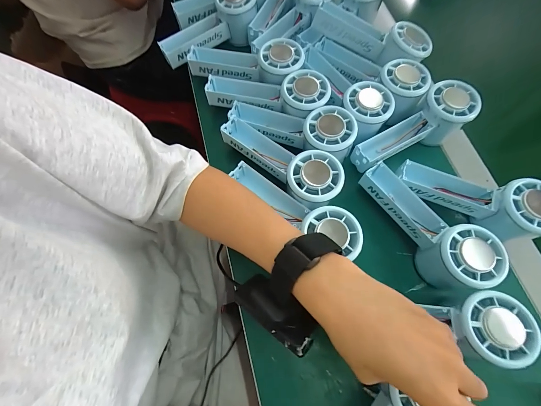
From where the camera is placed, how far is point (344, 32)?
0.341m

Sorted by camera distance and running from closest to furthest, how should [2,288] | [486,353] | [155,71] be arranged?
[2,288]
[486,353]
[155,71]

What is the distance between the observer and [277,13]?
0.384m

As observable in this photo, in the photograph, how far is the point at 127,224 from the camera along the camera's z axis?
26.9cm

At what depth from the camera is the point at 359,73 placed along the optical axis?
0.347 meters

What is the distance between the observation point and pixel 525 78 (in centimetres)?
69.4

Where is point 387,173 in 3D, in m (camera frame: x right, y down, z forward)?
(0.130, -0.033, 0.294)

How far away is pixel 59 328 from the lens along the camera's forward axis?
16.5 centimetres

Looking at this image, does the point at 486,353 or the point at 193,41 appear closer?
the point at 486,353

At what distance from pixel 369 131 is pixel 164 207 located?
9.57 inches

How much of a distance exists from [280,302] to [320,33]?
0.344m

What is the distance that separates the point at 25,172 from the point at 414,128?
36.9 centimetres

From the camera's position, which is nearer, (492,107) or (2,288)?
(2,288)

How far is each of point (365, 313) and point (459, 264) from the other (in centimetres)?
13.5

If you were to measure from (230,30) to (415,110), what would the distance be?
0.278m

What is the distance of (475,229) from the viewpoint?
248 mm

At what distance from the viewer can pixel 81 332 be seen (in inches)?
6.84

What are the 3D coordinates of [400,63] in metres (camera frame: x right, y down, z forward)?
(0.156, -0.168, 0.319)

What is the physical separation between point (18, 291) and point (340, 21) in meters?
0.404

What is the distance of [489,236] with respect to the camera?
245mm

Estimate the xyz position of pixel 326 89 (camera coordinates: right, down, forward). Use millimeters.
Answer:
(65, -132, 306)

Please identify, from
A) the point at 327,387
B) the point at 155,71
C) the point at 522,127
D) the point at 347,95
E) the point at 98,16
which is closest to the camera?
the point at 327,387

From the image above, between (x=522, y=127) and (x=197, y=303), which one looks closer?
(x=197, y=303)
